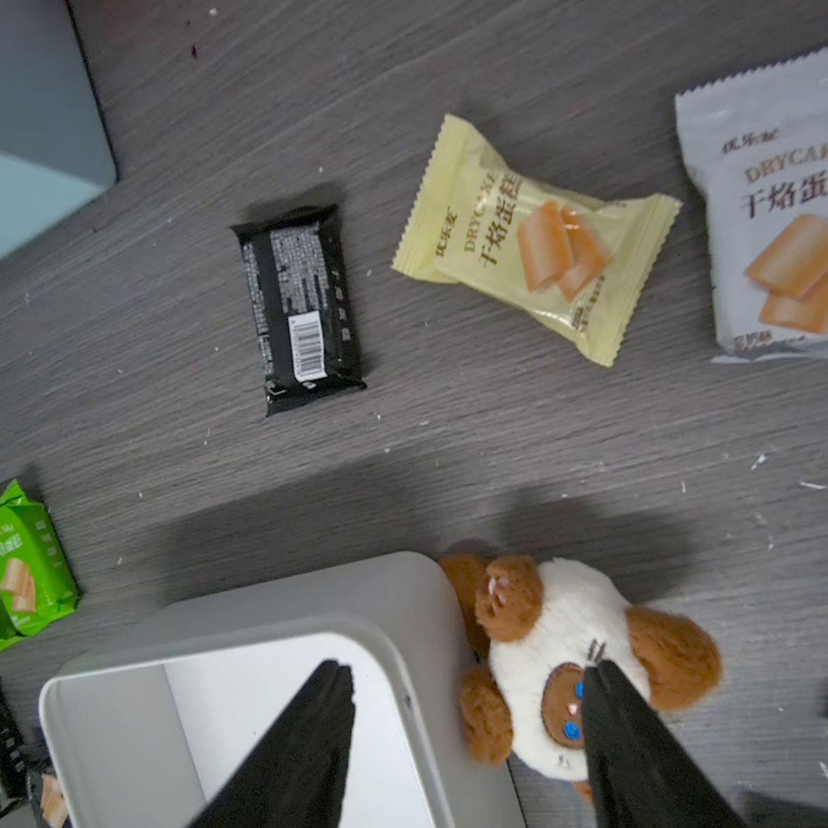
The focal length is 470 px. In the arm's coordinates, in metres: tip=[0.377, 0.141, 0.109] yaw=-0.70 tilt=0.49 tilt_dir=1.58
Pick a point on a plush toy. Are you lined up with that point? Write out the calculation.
Plush toy: at (552, 619)
Going straight down, the gripper lands at: (564, 527)
Offset right in the image ≈ 0.002 m
Offset up in the image ≈ -0.019 m
Image right, in the arm's axes = (cos(yaw), sin(yaw)) = (cos(-0.70), sin(-0.70)) = (0.765, -0.644)
Image up, in the arm's axes = (-sin(yaw), cos(yaw)) = (0.644, 0.765)
Move = offset right × image right + offset up × image up = 0.002 × (0.765, -0.644) + (-0.019) × (0.644, 0.765) = (-0.011, -0.016) m
New position = tip + move = (0.377, 0.141) + (-0.011, -0.016) = (0.366, 0.125) m
Distance to move = √((-0.011)² + (-0.016)²) = 0.019 m
Lined up (within 0.02 m)? 0.019 < 0.02, so yes
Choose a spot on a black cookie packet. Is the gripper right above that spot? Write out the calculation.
Black cookie packet: at (290, 245)
Going straight down, the gripper lands at: (564, 527)
Offset right in the image ≈ -0.114 m
Offset up in the image ≈ 0.106 m
Image right, in the arm's axes = (cos(yaw), sin(yaw)) = (cos(-0.70), sin(-0.70)) = (0.765, -0.644)
Image up, in the arm's axes = (-sin(yaw), cos(yaw)) = (0.644, 0.765)
Move = offset right × image right + offset up × image up = -0.114 × (0.765, -0.644) + 0.106 × (0.644, 0.765) = (-0.019, 0.155) m
New position = tip + move = (0.377, 0.141) + (-0.019, 0.155) = (0.358, 0.296) m
Distance to move = √((-0.019)² + 0.155²) = 0.156 m
Lined up (within 0.02 m)? 0.156 ≥ 0.02, so no
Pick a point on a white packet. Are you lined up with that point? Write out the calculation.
White packet: at (777, 127)
Going straight down, the gripper lands at: (564, 527)
Offset right in the image ≈ 0.064 m
Offset up in the image ≈ 0.127 m
Image right, in the arm's axes = (cos(yaw), sin(yaw)) = (cos(-0.70), sin(-0.70)) = (0.765, -0.644)
Image up, in the arm's axes = (-sin(yaw), cos(yaw)) = (0.644, 0.765)
Move = offset right × image right + offset up × image up = 0.064 × (0.765, -0.644) + 0.127 × (0.644, 0.765) = (0.131, 0.056) m
New position = tip + move = (0.377, 0.141) + (0.131, 0.056) = (0.508, 0.197) m
Distance to move = √(0.131² + 0.056²) = 0.142 m
Lined up (within 0.02 m)? 0.142 ≥ 0.02, so no
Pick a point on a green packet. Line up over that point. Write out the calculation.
Green packet: at (14, 527)
Going straight down, the gripper lands at: (564, 527)
Offset right in the image ≈ -0.318 m
Offset up in the image ≈ -0.030 m
Image right, in the arm's axes = (cos(yaw), sin(yaw)) = (cos(-0.70), sin(-0.70)) = (0.765, -0.644)
Image up, in the arm's axes = (-sin(yaw), cos(yaw)) = (0.644, 0.765)
Move = offset right × image right + offset up × image up = -0.318 × (0.765, -0.644) + (-0.030) × (0.644, 0.765) = (-0.263, 0.182) m
New position = tip + move = (0.377, 0.141) + (-0.263, 0.182) = (0.114, 0.323) m
Distance to move = √((-0.263)² + 0.182²) = 0.320 m
Already lined up (within 0.02 m)? 0.320 ≥ 0.02, so no
